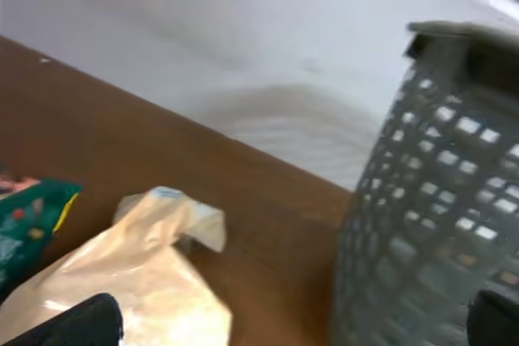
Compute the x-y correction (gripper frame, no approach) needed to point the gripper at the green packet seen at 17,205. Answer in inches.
7.8 to the left, then 1.6 down
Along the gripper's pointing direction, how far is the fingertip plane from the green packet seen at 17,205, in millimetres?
137
